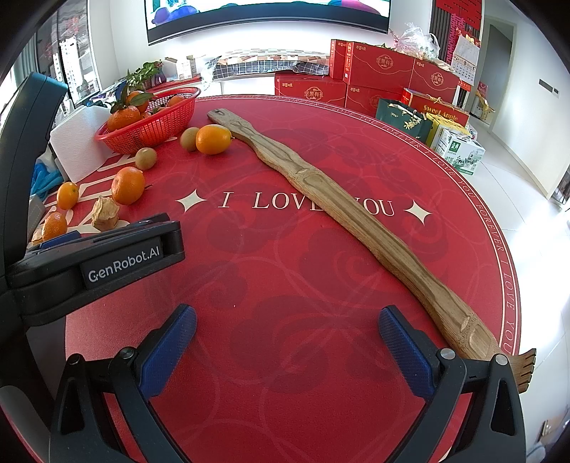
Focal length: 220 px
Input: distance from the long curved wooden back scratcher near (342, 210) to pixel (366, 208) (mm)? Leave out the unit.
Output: 28
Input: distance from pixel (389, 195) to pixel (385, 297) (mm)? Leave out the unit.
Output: 97
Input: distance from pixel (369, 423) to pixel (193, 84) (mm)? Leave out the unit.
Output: 1797
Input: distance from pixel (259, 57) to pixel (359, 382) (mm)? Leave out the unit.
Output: 1599
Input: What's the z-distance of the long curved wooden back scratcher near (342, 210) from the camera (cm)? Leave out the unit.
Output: 15.0
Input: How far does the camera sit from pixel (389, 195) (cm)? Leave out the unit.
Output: 17.4
